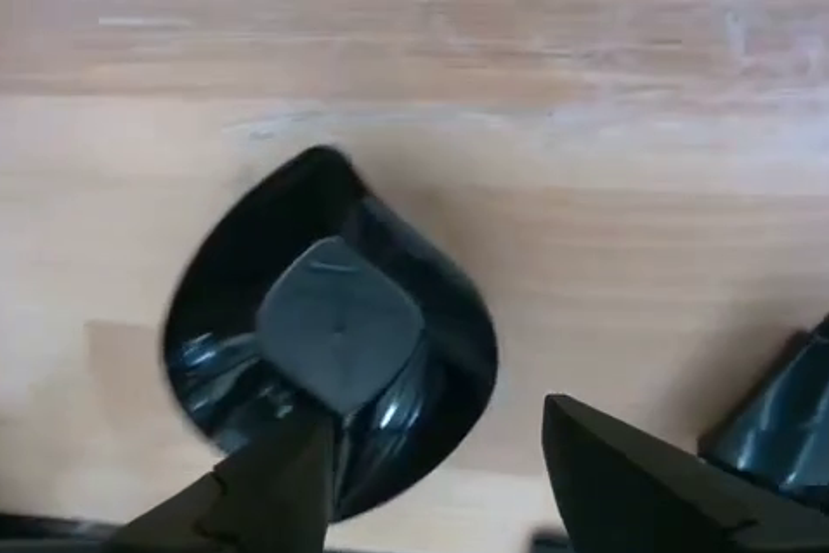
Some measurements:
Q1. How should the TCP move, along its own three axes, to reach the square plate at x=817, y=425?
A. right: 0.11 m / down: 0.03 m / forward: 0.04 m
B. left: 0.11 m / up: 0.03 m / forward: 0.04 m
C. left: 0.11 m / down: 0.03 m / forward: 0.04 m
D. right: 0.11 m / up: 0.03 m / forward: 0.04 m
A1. A.

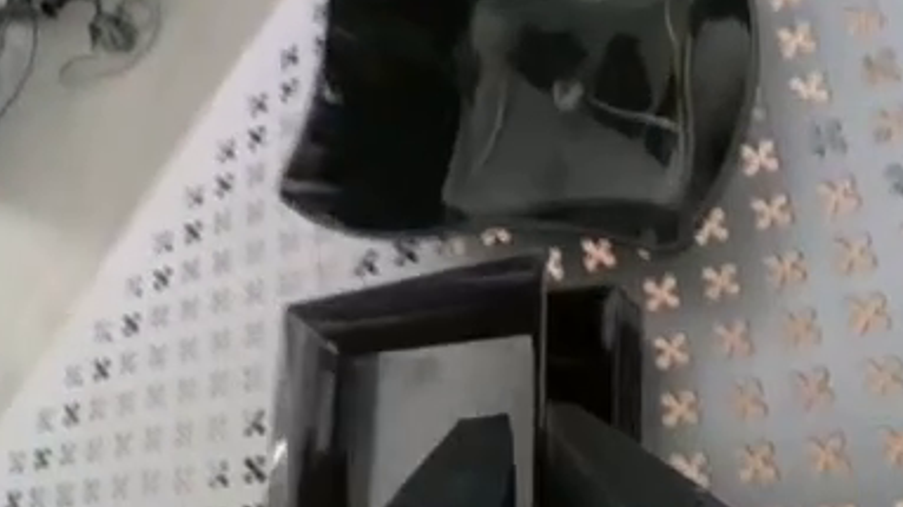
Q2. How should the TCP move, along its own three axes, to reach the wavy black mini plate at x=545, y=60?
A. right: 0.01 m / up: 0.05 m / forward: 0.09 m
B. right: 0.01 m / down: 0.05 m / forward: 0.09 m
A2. A.

